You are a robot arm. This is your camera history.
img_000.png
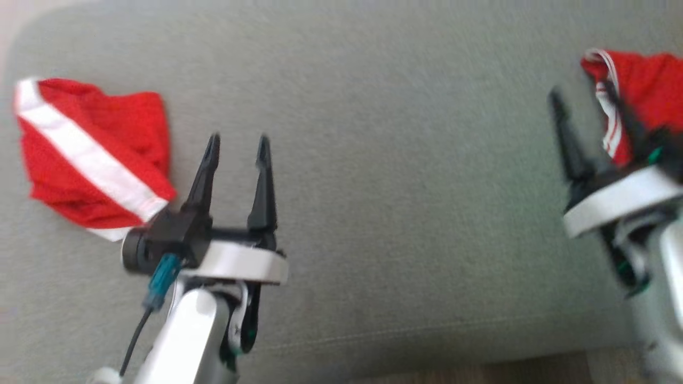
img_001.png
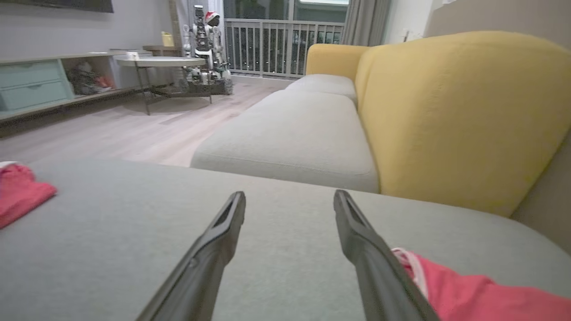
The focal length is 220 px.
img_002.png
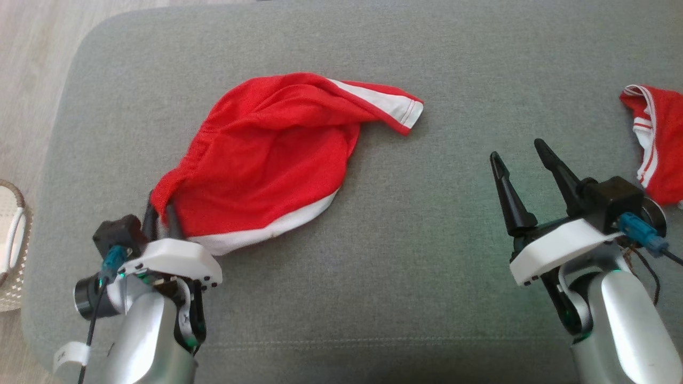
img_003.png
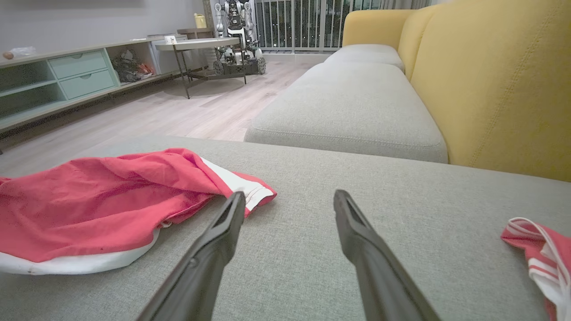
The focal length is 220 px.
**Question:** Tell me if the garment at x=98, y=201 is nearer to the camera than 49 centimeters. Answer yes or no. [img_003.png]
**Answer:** Yes

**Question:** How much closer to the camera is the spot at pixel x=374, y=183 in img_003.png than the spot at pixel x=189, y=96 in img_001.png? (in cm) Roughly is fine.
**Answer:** 213 centimeters

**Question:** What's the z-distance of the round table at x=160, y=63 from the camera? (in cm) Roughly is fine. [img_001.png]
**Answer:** 183 centimeters

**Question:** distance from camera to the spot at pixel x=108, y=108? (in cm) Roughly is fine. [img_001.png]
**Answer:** 210 centimeters

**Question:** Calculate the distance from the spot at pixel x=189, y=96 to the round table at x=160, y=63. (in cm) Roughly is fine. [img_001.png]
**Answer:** 63 centimeters

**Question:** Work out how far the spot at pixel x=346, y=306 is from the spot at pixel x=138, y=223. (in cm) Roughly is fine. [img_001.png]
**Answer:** 29 centimeters

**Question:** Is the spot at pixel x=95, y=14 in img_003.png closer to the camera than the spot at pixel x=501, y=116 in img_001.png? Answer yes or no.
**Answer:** No

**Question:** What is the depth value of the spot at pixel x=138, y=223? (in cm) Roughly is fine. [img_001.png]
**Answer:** 31 centimeters

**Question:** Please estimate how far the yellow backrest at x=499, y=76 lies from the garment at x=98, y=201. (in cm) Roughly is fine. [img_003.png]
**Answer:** 69 centimeters

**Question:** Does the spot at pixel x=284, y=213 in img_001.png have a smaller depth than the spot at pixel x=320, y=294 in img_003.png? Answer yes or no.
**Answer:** No

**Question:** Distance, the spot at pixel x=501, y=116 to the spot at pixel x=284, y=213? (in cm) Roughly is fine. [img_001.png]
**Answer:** 44 centimeters

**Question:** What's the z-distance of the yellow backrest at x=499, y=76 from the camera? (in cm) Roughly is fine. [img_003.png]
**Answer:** 41 centimeters

